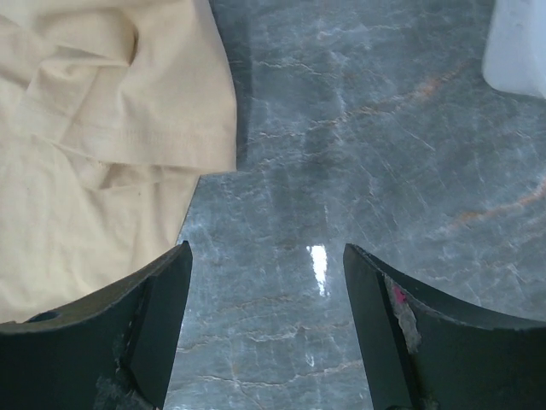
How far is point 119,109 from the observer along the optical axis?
0.744ft

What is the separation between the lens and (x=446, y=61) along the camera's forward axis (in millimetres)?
235

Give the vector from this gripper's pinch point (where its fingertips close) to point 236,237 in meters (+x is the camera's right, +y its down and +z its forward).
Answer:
(-0.024, 0.004, 0.105)

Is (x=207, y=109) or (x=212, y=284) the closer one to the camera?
(x=207, y=109)

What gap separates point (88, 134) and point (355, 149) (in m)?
0.19

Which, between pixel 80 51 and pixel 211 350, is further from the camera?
pixel 211 350

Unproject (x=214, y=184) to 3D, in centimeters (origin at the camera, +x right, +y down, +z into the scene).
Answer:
(-4.2, -1.6, 25.0)

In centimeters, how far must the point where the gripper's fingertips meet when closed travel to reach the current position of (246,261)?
11.1

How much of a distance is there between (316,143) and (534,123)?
159 mm

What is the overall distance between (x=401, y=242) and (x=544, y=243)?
4.25 inches

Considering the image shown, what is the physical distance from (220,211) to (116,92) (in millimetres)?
110

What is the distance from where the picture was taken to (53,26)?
20.6 cm

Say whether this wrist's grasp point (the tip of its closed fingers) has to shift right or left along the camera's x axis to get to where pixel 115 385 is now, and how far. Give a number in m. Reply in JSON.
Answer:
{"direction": "left", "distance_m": 0.034}

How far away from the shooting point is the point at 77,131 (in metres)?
0.24

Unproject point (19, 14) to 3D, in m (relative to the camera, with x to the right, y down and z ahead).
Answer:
(-0.153, -0.116, 0.201)

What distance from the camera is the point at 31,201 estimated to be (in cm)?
25.4

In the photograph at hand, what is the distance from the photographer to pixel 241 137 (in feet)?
0.80

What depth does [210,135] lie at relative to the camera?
0.23 meters

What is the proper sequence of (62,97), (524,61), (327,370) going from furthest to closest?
(327,370) → (62,97) → (524,61)

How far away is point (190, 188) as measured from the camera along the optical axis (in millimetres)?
250

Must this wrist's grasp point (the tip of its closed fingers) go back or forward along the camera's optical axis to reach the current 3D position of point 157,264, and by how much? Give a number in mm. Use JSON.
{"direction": "back", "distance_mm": 33}

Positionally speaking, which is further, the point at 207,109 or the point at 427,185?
the point at 427,185

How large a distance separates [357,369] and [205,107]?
9.10 inches

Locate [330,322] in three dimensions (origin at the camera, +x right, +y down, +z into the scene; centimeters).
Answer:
(4.6, 9.1, 26.0)

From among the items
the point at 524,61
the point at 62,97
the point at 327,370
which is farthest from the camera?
the point at 327,370

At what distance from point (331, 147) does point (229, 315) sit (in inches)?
5.95

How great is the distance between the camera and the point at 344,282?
0.26 m
